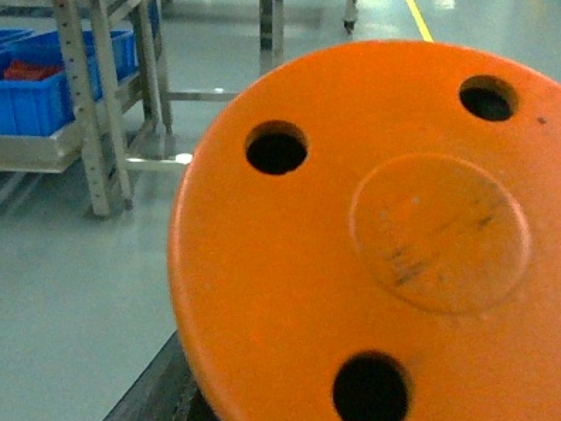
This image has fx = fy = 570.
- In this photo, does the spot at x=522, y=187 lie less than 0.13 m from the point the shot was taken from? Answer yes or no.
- Yes.
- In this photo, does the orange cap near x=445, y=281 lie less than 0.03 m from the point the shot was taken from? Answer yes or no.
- No.
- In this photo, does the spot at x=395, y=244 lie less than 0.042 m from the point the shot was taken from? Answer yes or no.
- No.
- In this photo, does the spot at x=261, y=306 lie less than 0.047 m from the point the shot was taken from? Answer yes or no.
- No.
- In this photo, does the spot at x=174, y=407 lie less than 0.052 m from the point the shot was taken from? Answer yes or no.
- No.
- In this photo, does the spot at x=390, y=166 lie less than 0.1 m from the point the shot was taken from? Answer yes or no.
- Yes.
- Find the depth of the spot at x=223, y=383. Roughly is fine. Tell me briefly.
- Roughly 0.07 m.
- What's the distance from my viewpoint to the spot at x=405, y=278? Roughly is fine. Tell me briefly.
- That's 0.08 m.
